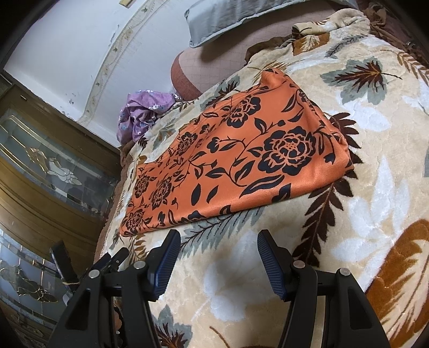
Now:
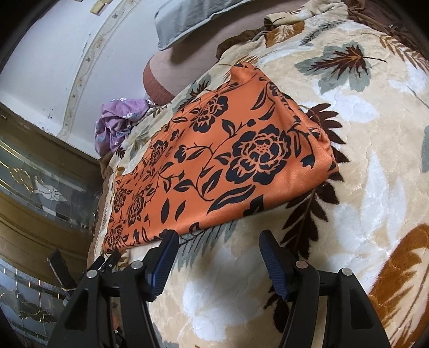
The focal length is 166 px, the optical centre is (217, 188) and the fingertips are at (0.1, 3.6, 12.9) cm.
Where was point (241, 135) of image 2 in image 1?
[272, 133]
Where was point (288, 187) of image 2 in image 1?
[312, 178]
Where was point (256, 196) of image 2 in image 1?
[285, 184]
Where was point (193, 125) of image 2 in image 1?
[226, 120]
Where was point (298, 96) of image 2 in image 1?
[322, 104]
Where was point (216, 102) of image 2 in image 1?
[249, 102]
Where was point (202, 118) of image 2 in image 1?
[236, 115]
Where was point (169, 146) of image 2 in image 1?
[198, 138]
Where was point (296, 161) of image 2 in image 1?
[319, 158]
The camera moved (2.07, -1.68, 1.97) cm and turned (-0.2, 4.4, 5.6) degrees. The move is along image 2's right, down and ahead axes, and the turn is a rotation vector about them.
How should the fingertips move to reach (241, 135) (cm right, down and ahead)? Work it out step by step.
In image 1: (272, 133)
Lens distortion: too large to triangulate
Estimated depth: about 17.7 cm
Right of the camera: about 2.7 cm
Down from the camera: about -5.9 cm
Offset = (right, down, depth) - fingertips = (2.7, -5.9, 17.7) - (0.1, 3.6, 12.9) = (2.6, -9.5, 4.8) cm
If I closed now, would that point be between the fingertips? no
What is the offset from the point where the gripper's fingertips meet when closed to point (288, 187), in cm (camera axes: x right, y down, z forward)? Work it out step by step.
In image 1: (312, 178)
Lens distortion: too large to triangulate
Estimated depth: about 12.4 cm
Right of the camera: about 5.7 cm
Down from the camera: about -0.1 cm
Offset = (right, down, depth) - fingertips = (5.7, -0.1, 12.4) - (0.1, 3.6, 12.9) = (5.6, -3.7, -0.5) cm
If I closed now, would that point be between the fingertips? no
